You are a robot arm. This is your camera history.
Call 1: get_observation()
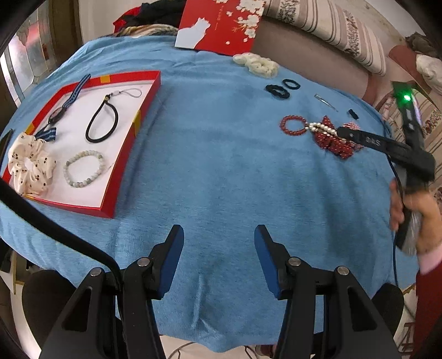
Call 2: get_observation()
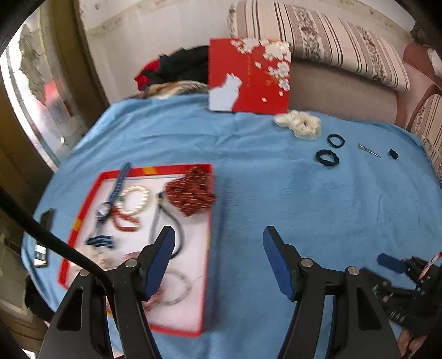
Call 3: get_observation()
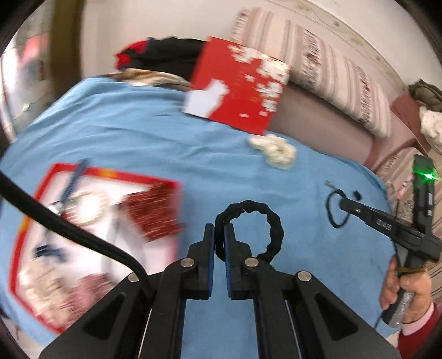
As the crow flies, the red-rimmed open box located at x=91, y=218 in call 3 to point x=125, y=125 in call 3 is 0.244 m.
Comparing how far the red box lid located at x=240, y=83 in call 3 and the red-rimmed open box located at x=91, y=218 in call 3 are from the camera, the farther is the red box lid.
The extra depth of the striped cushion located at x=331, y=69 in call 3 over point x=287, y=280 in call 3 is 0.311 m.
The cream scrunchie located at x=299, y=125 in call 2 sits 0.360 m from the camera.
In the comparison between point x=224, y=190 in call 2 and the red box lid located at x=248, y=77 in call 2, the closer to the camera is point x=224, y=190 in call 2.
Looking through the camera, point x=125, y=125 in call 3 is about 0.342 m away.
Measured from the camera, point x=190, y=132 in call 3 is 0.385 m away.
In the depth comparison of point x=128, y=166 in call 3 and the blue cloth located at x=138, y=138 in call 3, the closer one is point x=128, y=166 in call 3.
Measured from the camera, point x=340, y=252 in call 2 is 0.195 m away.
